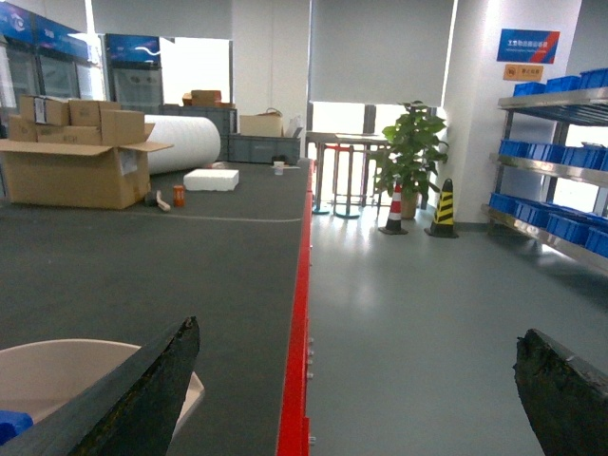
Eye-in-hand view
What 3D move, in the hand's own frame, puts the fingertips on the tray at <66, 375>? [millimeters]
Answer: Left by 232 millimeters / down by 211 millimeters / forward by 153 millimeters.
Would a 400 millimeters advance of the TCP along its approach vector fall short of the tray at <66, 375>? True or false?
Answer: False.
